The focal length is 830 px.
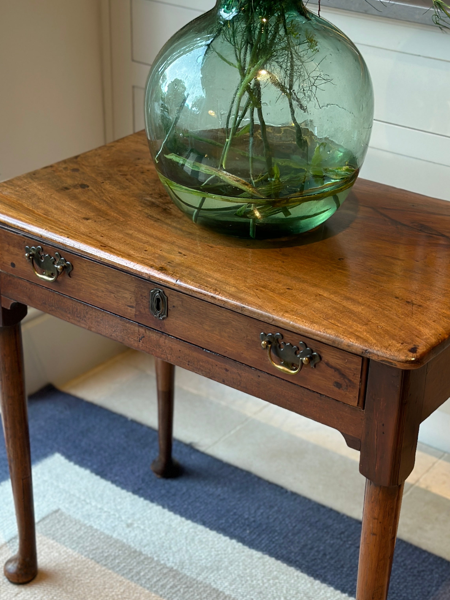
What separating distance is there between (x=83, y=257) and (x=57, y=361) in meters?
1.04

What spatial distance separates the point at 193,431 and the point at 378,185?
0.88m

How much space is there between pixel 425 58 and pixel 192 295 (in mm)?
810

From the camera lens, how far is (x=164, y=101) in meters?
1.08

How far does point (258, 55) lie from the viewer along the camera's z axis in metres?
1.02

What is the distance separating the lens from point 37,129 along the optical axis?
1934 millimetres

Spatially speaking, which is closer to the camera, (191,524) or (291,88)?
(291,88)

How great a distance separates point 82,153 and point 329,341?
26.9 inches

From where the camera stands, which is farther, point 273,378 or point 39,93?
point 39,93

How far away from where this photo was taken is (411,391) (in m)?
0.94

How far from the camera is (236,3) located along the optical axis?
1036 millimetres

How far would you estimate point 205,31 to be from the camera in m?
1.06

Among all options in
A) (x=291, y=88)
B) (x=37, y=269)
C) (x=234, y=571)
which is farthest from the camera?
(x=234, y=571)

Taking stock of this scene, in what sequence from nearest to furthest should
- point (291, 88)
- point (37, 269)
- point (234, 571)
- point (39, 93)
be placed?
point (291, 88)
point (37, 269)
point (234, 571)
point (39, 93)

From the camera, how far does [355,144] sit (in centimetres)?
109

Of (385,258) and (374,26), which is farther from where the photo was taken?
(374,26)

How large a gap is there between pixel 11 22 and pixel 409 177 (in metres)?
0.90

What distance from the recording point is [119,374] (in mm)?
2214

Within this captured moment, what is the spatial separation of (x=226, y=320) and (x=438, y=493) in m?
0.97

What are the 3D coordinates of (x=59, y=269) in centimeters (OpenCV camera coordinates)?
(-23, -4, 119)

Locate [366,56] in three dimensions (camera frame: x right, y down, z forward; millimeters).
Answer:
(277, -476, 1646)

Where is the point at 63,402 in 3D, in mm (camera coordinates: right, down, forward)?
(-405, 257, 2086)

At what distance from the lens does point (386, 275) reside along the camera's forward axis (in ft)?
3.50
